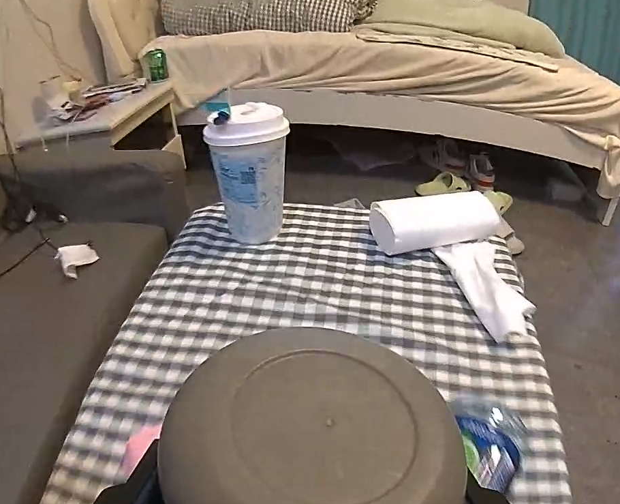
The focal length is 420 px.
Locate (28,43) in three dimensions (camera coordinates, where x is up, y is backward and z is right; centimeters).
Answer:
(73.2, -101.9, -88.2)

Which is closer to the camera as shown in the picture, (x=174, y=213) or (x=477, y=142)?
(x=174, y=213)

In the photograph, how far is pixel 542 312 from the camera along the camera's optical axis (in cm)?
108.2

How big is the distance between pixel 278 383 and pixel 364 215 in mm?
438

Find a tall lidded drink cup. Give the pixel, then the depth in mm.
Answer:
[248, 179], 412 mm

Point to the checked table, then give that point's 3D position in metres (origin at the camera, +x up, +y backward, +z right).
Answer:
(318,288), at (-0.035, -0.410, 0.008)

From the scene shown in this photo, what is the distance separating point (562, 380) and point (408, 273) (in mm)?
760

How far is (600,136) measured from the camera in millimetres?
1298

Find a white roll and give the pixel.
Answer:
(434,219)

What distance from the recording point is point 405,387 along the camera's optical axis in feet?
0.299

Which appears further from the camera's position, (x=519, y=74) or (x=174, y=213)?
(x=519, y=74)

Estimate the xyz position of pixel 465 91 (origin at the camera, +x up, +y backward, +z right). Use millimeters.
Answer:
(591, -1356, 543)

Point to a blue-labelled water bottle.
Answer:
[492, 445]

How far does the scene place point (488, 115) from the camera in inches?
54.08

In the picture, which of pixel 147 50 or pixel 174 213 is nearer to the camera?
pixel 174 213

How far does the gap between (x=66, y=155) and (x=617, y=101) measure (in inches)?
70.95

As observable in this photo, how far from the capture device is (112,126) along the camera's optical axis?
3.424 ft

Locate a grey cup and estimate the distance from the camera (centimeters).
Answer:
(315, 479), 7.0 centimeters

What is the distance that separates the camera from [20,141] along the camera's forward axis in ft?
3.440

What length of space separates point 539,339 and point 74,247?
1.145 metres

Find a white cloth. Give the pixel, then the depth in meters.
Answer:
[492, 288], 0.372 meters

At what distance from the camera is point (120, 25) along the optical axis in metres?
1.353

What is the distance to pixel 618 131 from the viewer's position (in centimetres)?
127.0
